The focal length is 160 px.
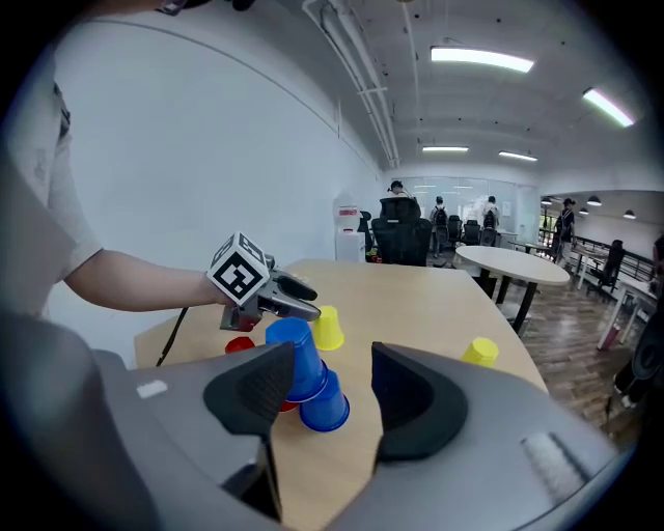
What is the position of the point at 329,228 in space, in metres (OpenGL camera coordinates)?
(-0.020, 0.404, -1.680)

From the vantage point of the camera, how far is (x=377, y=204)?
3788 mm

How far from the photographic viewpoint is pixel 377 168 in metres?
3.819

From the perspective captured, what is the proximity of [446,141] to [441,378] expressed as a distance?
5.824m

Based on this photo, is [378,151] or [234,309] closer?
[234,309]

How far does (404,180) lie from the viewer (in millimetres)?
4372

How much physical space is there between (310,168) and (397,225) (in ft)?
2.991

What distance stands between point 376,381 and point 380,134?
3.641m

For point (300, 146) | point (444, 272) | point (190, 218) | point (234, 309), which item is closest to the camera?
point (234, 309)

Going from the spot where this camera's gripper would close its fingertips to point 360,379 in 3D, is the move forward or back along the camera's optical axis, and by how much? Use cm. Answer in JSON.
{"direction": "forward", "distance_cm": 13.0}

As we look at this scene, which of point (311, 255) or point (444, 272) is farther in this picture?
point (311, 255)

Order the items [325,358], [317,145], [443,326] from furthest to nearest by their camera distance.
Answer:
1. [317,145]
2. [443,326]
3. [325,358]

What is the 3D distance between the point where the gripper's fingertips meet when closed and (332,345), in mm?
232

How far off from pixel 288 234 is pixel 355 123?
2.666 metres

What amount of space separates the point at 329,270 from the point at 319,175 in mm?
1077

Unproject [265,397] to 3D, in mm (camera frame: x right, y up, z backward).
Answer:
(-33, -66, -61)

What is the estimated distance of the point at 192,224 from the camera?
545 millimetres

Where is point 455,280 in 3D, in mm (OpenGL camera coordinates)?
(549, -66, -581)

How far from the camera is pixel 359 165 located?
2.478 m

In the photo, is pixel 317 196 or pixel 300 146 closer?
pixel 300 146

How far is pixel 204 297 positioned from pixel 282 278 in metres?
0.142

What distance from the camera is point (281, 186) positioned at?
3.301 ft

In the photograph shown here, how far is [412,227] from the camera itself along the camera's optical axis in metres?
1.026

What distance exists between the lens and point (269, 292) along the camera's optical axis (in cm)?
23.4

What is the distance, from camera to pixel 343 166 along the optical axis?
1.908 meters

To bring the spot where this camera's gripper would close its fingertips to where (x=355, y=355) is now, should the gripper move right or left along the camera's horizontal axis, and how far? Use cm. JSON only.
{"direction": "right", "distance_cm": 5.6}

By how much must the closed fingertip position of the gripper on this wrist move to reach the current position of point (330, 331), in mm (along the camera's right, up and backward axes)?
(5, -80, -195)
